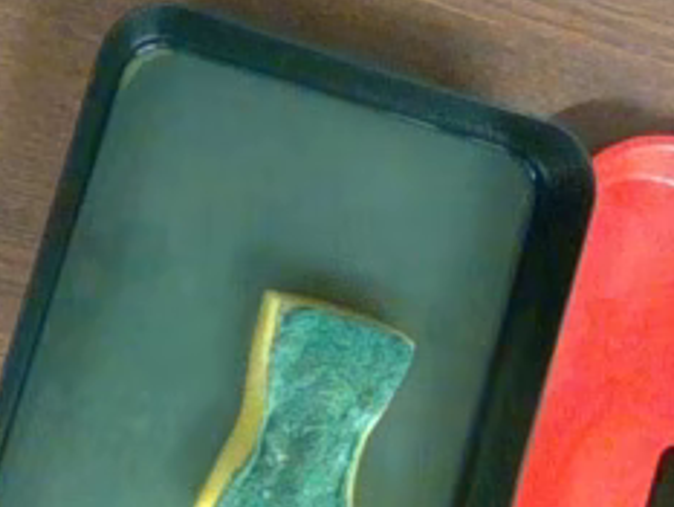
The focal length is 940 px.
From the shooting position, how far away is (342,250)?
0.378 m

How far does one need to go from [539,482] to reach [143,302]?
0.172 meters

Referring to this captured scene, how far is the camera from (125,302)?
1.180 feet

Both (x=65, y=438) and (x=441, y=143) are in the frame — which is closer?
(x=65, y=438)

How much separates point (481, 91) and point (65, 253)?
0.181 m

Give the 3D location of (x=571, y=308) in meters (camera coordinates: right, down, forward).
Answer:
(0.092, 0.021, 0.399)

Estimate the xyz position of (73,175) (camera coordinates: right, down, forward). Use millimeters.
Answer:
(-100, -29, 345)

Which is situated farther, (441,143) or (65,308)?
(441,143)

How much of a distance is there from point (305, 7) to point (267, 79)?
0.036 metres

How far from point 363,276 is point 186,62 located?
0.360 feet

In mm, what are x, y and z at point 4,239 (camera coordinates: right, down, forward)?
(-130, -5, 353)

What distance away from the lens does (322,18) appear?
381mm

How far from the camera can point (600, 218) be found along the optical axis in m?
0.402

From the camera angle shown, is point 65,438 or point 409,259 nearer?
point 65,438

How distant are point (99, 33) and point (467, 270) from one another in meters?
0.175

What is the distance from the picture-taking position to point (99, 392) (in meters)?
0.358

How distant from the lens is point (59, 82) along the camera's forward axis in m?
0.357

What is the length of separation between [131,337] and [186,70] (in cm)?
10.6

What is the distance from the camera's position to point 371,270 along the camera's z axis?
381mm

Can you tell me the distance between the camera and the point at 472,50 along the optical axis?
1.295ft

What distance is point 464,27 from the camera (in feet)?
1.293
